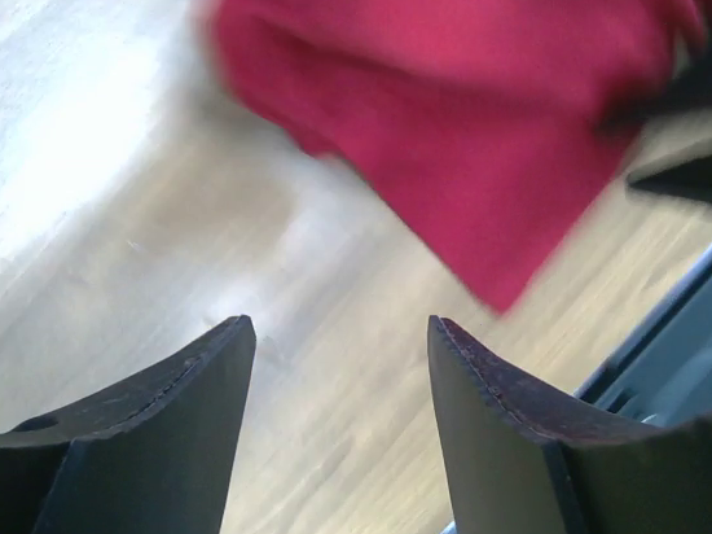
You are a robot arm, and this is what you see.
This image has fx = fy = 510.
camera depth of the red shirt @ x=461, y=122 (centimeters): 24.0
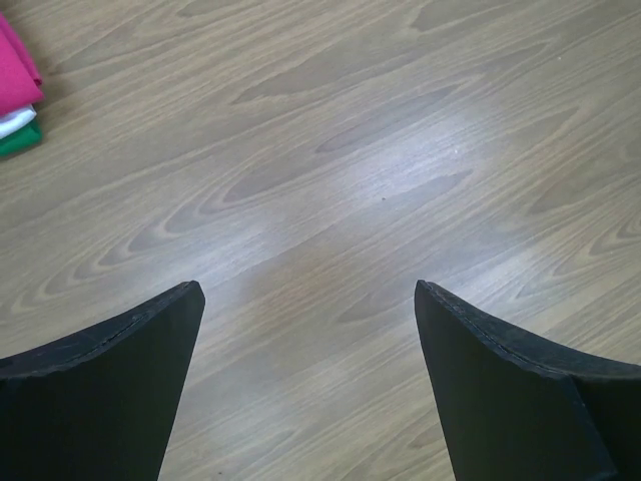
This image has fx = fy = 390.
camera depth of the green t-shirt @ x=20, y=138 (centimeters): 31.6
